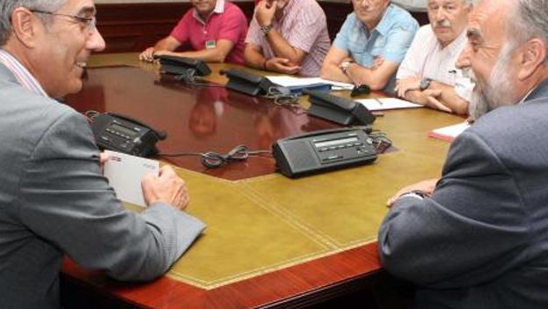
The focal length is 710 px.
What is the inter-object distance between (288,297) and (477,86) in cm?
74

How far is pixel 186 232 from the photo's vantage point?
59.6 inches

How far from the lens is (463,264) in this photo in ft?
4.28

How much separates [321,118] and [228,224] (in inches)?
45.4

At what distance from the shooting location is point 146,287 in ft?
4.46

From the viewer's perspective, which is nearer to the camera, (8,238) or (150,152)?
(8,238)

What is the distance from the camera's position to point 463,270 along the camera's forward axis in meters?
1.32

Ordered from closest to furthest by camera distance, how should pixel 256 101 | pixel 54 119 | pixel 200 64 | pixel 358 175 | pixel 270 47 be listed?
pixel 54 119 < pixel 358 175 < pixel 256 101 < pixel 200 64 < pixel 270 47

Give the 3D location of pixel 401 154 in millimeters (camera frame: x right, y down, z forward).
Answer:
(402, 0, 2224)

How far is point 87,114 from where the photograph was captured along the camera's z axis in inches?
108

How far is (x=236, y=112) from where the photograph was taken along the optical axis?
284cm

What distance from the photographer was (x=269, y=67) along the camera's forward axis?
4.07 m

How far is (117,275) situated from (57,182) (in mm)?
218

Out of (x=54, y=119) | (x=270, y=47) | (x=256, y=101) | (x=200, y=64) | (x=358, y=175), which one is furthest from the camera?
(x=270, y=47)

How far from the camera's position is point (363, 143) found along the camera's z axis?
2.13 m

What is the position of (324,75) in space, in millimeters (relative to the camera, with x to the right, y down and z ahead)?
(280, -441, 3947)

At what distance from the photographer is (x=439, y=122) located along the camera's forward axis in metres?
2.72

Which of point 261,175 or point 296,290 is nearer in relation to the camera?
point 296,290

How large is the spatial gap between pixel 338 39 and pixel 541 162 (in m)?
2.95

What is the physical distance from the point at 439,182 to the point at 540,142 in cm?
22

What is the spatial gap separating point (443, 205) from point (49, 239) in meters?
0.72

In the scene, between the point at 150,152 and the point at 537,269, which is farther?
the point at 150,152

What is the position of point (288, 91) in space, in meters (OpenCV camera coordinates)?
(0.06, -0.28, 3.16)
